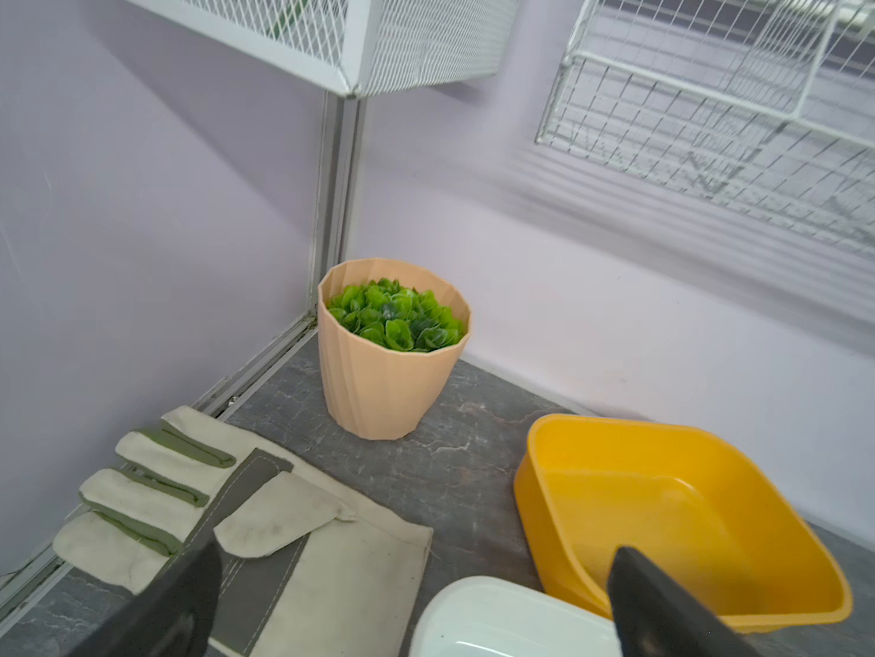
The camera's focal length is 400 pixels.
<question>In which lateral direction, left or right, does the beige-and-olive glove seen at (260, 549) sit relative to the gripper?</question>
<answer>left</answer>
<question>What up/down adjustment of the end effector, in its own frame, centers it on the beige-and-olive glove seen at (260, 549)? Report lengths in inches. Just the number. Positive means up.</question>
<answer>-6.2</answer>
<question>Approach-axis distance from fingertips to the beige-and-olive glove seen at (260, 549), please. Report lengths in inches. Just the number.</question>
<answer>5.0</answer>
